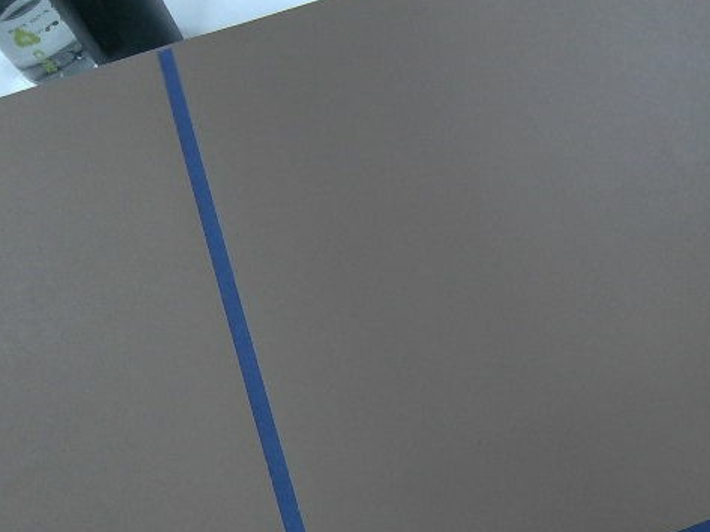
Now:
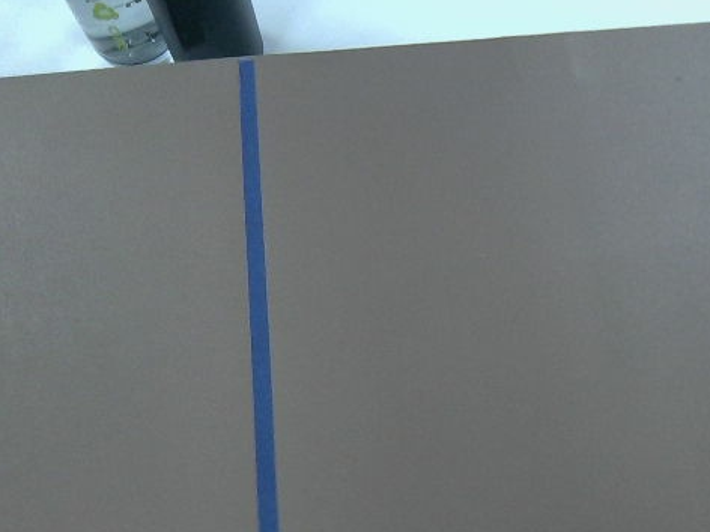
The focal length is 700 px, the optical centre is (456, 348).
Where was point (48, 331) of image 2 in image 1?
[37, 335]
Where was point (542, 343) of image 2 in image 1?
[497, 247]
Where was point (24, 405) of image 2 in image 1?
[30, 405]
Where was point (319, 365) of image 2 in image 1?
[294, 312]
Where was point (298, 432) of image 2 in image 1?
[287, 375]
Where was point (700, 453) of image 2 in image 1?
[664, 315]
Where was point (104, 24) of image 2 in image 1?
[29, 50]
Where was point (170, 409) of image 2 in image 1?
[165, 380]
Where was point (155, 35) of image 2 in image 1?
[80, 52]
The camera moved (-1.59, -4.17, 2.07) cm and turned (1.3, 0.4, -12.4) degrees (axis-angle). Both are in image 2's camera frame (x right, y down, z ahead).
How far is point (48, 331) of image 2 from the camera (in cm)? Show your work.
In image 1: (37, 335)
Lens distortion: small
Corrected for the turn = (37, 335) rotated by (-1.3, -0.4, 12.4) degrees = (42, 260)
Shift in y = 260 − 331 = -71 px
Pixels from centre = 260 − 348 = -88 px
Depth = (focal length × move down − pixels from centre × move ahead) ÷ shift = (700 × (-4.17) − (-88) × 2.07) ÷ (-71) = (-2919 − (-182.16)) ÷ (-71) = -2736.84 ÷ (-71) = 38.5 cm
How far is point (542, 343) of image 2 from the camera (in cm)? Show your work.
In image 1: (497, 247)
Lens distortion: small
Corrected for the turn = (497, 247) rotated by (-1.3, -0.4, 12.4) degrees = (511, 274)
Shift in y = 274 − 343 = -69 px
Pixels from centre = 274 − 348 = -74 px
Depth = (focal length × move down − pixels from centre × move ahead) ÷ shift = (700 × (-4.17) − (-74) × 2.07) ÷ (-69) = (-2919 − (-153.18)) ÷ (-69) = -2765.82 ÷ (-69) = 40.1 cm
